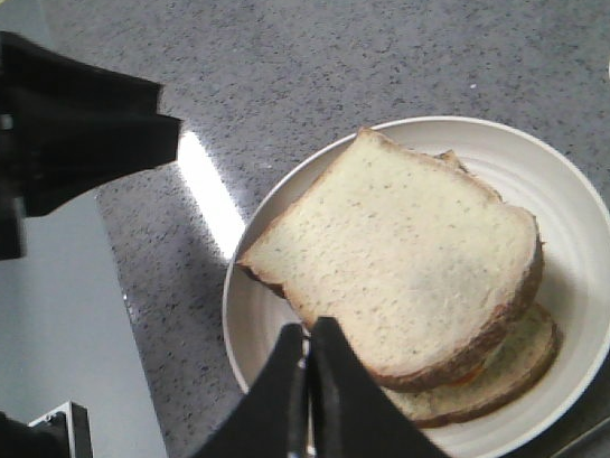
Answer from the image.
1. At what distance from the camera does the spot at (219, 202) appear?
Depth: 39.0 cm.
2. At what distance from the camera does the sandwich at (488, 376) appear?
Depth: 24.4 cm.
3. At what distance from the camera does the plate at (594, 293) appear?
Depth: 25.0 cm.
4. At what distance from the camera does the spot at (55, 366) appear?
Depth: 157.9 cm.
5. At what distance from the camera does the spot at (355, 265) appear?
Depth: 26.3 cm.
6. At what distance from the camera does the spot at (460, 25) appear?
Depth: 39.9 cm.
